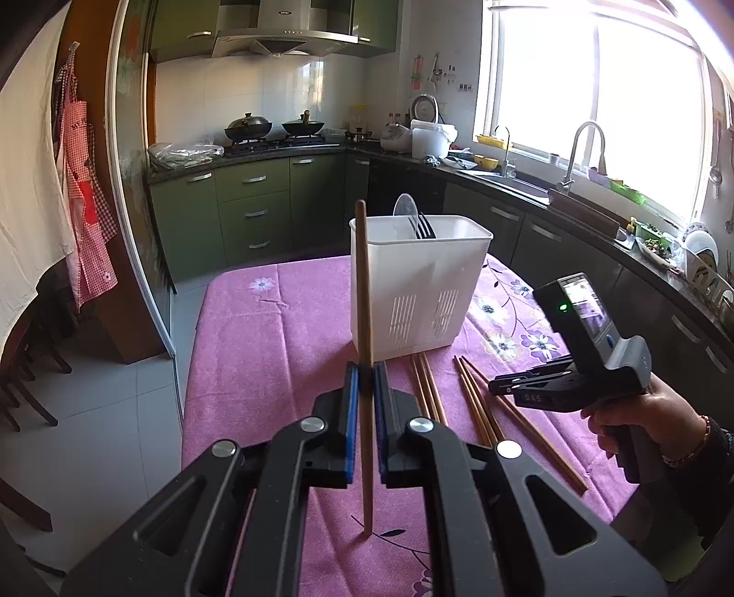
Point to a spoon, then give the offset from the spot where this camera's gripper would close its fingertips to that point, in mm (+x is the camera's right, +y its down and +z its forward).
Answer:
[404,205], offset (42, -133, 148)

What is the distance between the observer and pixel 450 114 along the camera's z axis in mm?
1506

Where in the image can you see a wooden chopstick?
[363,294]

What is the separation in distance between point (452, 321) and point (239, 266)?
5.634 feet

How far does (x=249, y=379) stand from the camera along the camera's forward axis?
11.59 inches

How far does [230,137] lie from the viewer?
4.801 ft

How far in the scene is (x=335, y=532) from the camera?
0.170m

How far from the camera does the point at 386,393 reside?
95 millimetres

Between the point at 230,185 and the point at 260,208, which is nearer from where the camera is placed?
the point at 230,185

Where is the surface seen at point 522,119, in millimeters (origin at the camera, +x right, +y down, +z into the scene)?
(946, -1083, 1224)

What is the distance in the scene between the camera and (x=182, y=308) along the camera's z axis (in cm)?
145.5

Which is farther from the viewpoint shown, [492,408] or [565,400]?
[492,408]

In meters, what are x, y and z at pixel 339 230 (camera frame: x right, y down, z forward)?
(-0.178, -0.515, 2.021)

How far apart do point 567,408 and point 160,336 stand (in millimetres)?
1430

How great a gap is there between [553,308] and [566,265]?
791 millimetres

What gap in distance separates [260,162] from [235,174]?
0.168 m

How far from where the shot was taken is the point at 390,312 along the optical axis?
284 millimetres

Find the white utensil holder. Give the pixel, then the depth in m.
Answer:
(415,294), 0.279 m

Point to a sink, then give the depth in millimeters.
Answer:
[522, 185], 1155 millimeters

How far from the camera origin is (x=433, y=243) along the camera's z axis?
24.6 cm

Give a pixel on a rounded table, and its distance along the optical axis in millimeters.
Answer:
(257,340), 347 millimeters

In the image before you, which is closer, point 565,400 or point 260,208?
point 565,400
